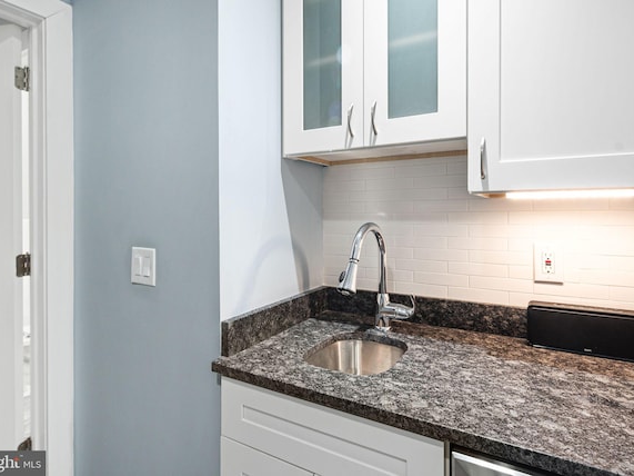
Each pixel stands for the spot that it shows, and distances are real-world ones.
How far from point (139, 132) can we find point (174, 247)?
1.40ft

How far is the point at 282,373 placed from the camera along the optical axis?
1.02 m

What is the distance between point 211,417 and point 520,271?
1.14 metres

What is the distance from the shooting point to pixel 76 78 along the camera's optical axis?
4.73 feet

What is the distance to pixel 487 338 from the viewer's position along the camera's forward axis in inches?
50.4

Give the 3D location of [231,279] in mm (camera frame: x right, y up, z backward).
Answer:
(-265, -129, -1159)

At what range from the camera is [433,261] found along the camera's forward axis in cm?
144

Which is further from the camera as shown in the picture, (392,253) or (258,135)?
(392,253)

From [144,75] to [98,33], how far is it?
322mm

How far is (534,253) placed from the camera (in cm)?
126

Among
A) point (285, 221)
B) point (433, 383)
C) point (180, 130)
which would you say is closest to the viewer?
point (433, 383)

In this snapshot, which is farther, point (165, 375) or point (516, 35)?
point (165, 375)

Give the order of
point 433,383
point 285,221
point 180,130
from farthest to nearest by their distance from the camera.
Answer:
point 285,221, point 180,130, point 433,383

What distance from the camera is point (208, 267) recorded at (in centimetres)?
114

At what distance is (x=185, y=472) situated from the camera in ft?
3.96

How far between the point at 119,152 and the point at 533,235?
4.87 ft

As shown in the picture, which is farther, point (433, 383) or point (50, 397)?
point (50, 397)

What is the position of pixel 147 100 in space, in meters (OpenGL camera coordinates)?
(-0.57, 0.46, -1.27)

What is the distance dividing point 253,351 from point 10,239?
103 cm

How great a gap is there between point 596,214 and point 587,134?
401 millimetres

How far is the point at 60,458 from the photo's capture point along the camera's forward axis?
1.41 meters

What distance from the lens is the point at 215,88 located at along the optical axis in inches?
43.9

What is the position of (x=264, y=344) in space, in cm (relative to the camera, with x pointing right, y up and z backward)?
(-17, -35, -125)
